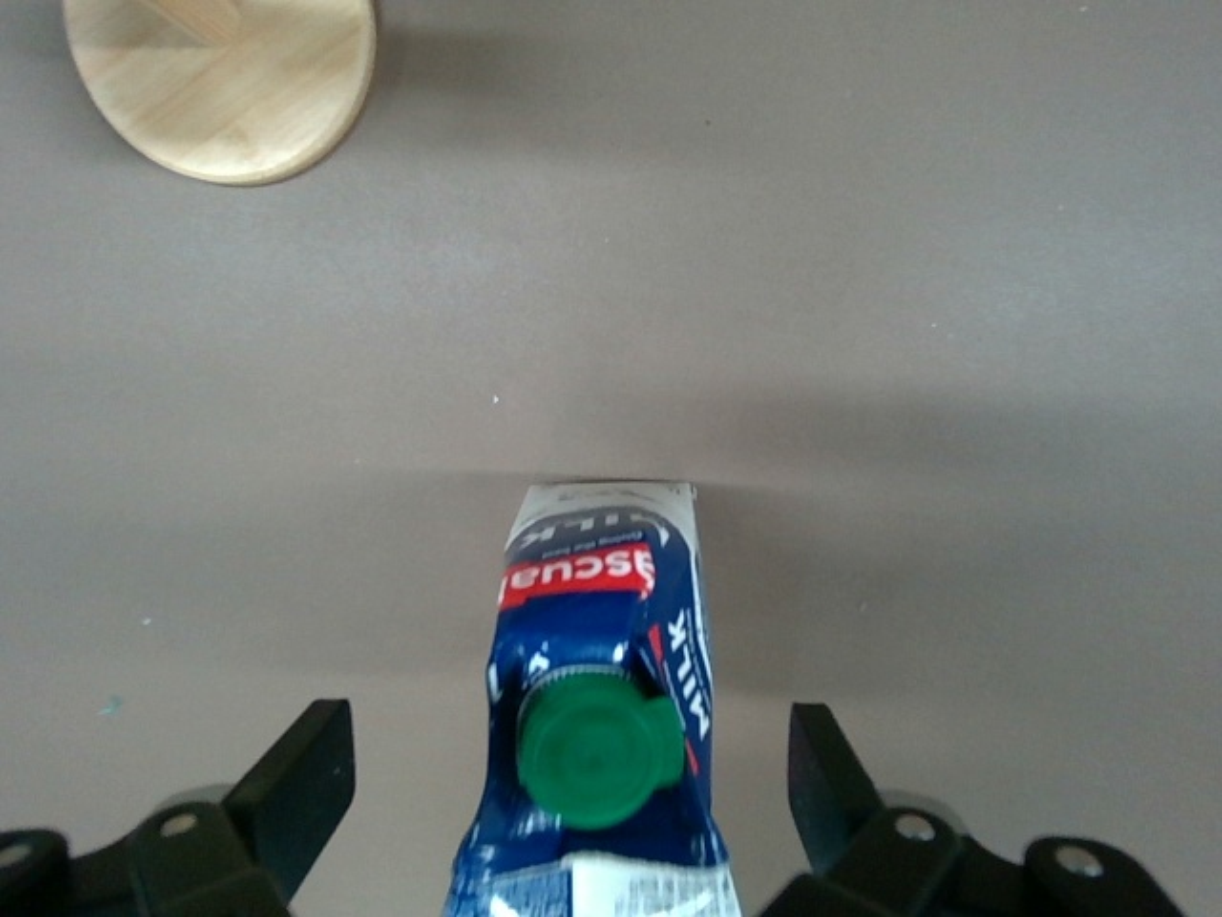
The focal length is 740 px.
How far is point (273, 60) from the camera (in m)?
0.305
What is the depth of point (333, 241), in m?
0.328
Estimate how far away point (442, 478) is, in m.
0.347
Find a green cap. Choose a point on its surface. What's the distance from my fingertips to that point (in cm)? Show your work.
Where the fingertips would meet: pixel (570, 746), depth ≈ 16.4 cm
Green cap: pixel (600, 746), depth ≈ 15.7 cm
Forward = object depth - fingertip depth = 15.7 - 16.4 = -0.7 cm
Right of the fingertips ≈ 0.7 cm
Down from the fingertips ≈ -0.3 cm
Distance = sqrt(forward^2 + right^2 + down^2) = sqrt((-0.7)^2 + 0.7^2 + (-0.3)^2) = 1.0 cm
